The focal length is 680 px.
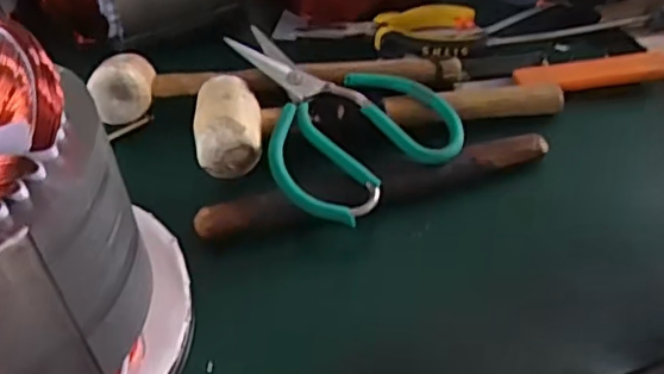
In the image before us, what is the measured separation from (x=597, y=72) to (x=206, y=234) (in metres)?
0.32

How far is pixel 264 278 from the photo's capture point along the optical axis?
1.339 ft

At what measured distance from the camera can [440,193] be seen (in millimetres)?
438

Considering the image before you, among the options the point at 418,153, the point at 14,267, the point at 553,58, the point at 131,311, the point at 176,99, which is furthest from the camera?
the point at 553,58

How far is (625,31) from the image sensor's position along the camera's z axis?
23.24 inches

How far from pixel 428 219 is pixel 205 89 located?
0.588 ft

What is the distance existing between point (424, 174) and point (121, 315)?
21.1 centimetres

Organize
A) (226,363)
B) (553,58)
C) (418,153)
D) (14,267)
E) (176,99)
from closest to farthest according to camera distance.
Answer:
(14,267), (226,363), (418,153), (176,99), (553,58)

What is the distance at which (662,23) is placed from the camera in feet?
1.93

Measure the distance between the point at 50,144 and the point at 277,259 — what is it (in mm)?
178

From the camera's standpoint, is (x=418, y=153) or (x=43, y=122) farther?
(x=418, y=153)

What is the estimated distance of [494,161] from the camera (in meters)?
0.45

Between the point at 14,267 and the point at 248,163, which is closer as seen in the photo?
the point at 14,267

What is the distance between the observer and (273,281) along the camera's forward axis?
407 millimetres

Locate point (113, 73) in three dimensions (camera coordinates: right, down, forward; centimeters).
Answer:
(-15.0, -7.8, 46.9)

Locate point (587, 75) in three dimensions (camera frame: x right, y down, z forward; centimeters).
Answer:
(19.1, -8.3, 51.1)

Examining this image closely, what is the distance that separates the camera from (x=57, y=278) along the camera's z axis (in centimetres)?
26.5

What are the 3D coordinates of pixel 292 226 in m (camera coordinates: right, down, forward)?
(-0.025, 0.025, 0.425)

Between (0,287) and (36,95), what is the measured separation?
0.240ft

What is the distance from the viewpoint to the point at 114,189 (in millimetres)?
297

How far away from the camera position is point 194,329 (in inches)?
14.84

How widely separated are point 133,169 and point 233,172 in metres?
0.08

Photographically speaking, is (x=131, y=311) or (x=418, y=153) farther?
(x=418, y=153)
